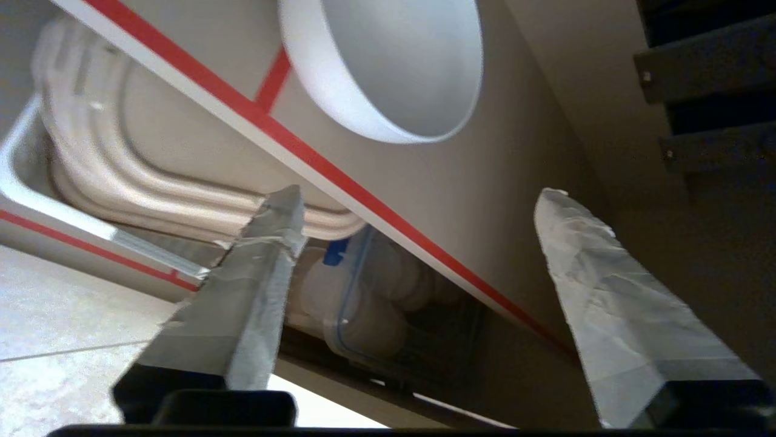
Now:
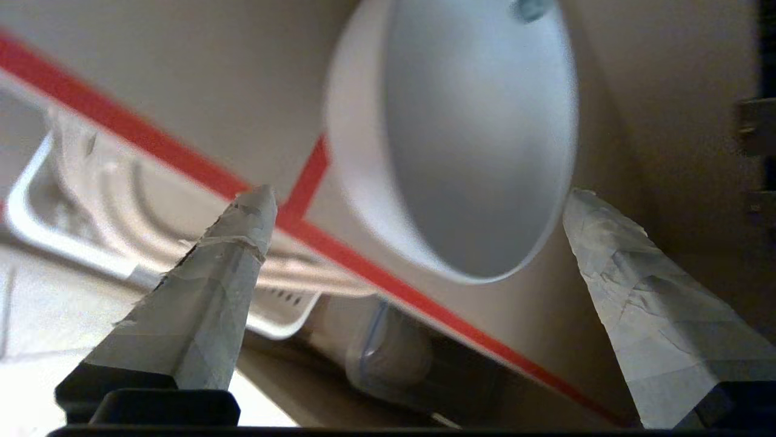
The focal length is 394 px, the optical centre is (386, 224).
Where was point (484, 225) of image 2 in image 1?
[418, 116]
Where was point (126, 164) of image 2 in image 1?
[112, 97]
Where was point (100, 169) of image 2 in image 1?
[87, 107]
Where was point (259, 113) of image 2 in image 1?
[228, 24]
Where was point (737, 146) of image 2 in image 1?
[641, 95]
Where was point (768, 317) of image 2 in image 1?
[696, 253]
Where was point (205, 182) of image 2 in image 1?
[188, 72]
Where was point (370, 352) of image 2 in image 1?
[344, 322]
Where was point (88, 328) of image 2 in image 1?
[62, 331]
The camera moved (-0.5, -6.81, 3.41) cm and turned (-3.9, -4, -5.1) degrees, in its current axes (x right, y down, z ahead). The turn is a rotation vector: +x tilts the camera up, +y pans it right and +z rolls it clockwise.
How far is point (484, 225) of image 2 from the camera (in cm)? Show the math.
Same point in image 1: (418, 116)
Lens distortion: small
Corrected for the turn = (418, 116) rotated by (3.9, 4, 5.1) degrees = (458, 90)
Shift in y = 90 - 225 = -135 px
Pixels from centre = 90 - 224 = -134 px
Depth = (focal length · move down - pixels from centre · move ahead) / shift = (394 · (-6.81) - (-134) · 3.41) / (-135) = (-2683.14 - (-456.94)) / (-135) = -2226.2 / (-135) = 16.5 cm
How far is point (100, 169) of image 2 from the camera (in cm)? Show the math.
Same point in image 1: (87, 107)
Lens distortion: small
Corrected for the turn = (87, 107) rotated by (3.9, 4, 5.1) degrees = (134, 59)
Shift in y = 59 - 169 = -110 px
Pixels from centre = 59 - 224 = -165 px
Depth = (focal length · move down - pixels from centre · move ahead) / shift = (394 · (-6.81) - (-165) · 3.41) / (-110) = (-2683.14 - (-562.65)) / (-110) = -2120.49 / (-110) = 19.3 cm
